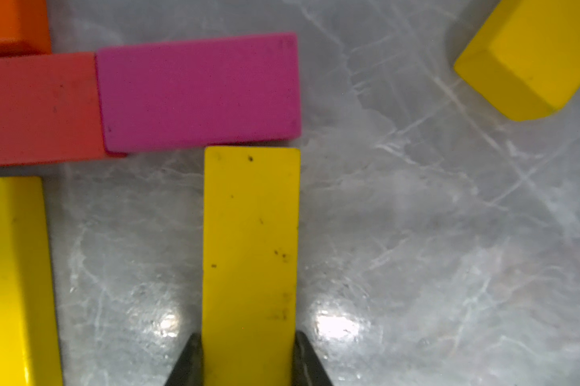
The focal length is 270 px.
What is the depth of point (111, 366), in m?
0.10
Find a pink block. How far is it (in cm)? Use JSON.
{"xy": [198, 93], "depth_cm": 8.1}
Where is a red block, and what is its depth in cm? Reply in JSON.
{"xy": [2, 111], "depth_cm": 8.0}
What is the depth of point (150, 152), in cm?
9.5
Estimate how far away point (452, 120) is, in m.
0.09
